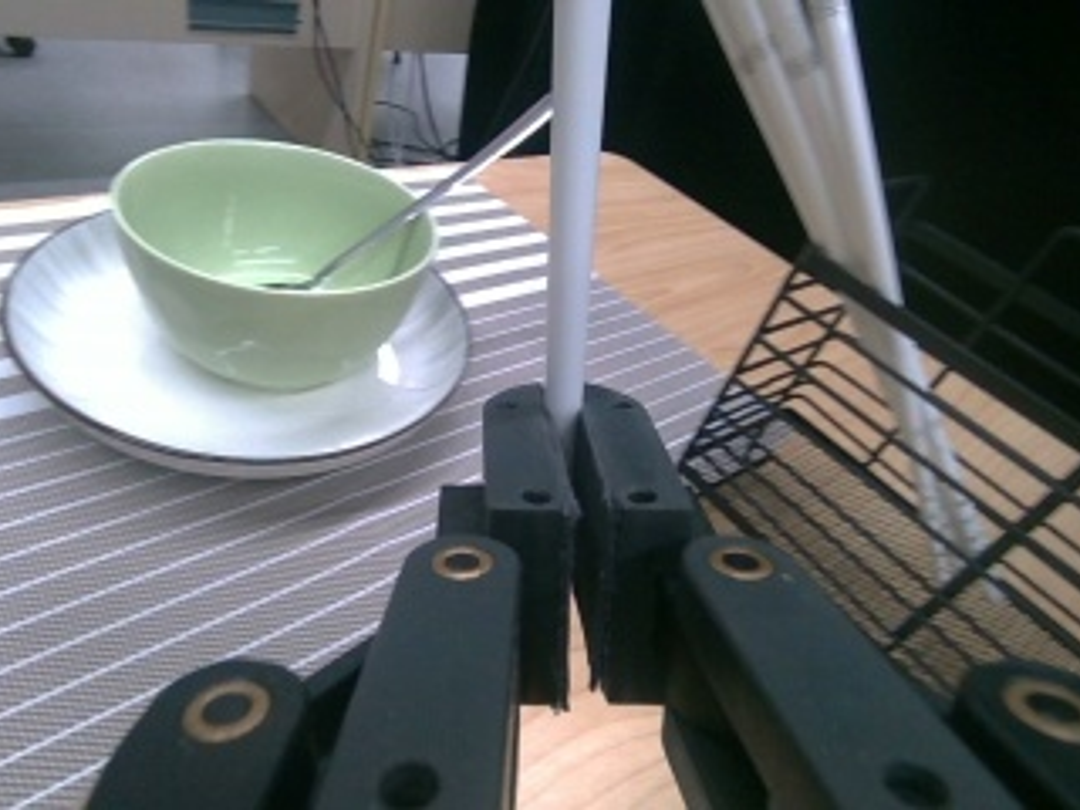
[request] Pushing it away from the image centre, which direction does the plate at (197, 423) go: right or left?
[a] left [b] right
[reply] a
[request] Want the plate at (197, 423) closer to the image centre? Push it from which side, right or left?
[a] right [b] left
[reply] b
